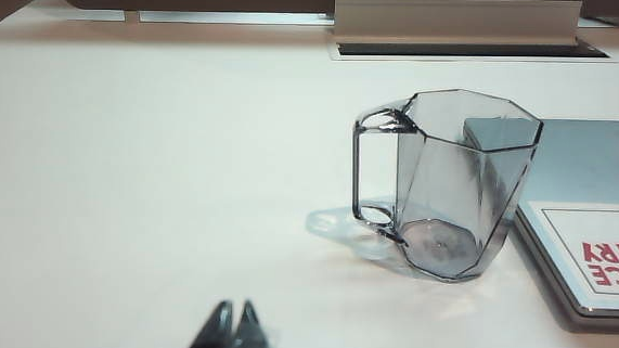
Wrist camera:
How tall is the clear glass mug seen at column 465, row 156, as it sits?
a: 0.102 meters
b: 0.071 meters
a: 0.102 meters
